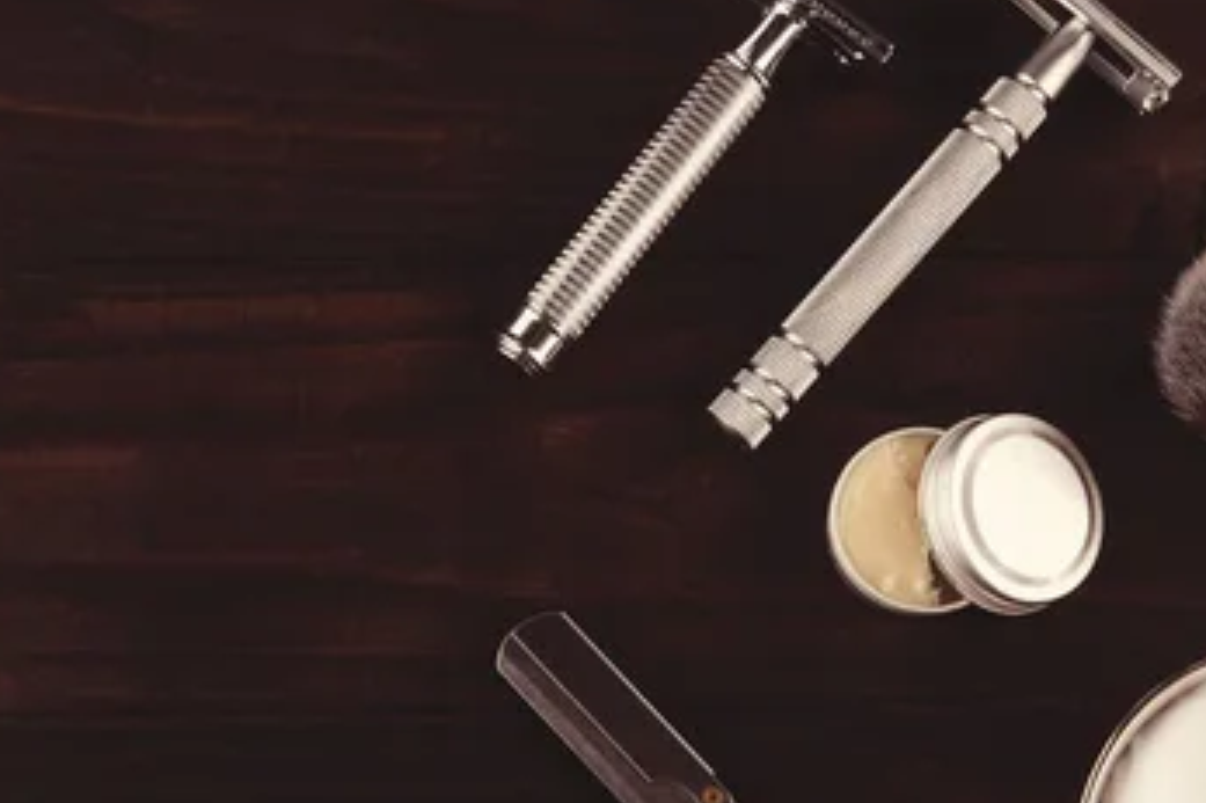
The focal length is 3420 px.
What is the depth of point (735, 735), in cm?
67.4
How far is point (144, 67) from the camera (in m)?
0.691
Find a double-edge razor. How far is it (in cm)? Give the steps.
Location: (947, 182)
Endpoints: (728, 429), (1103, 8)
Span in the image = sqrt((1103 - 728)**2 + (429 - 8)**2) = 564 px
True span ~ 11.1 cm
Depth = focal length * true span / span in the image = 3420 * 11.1 / 564 = 67.3 cm
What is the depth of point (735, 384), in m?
0.670
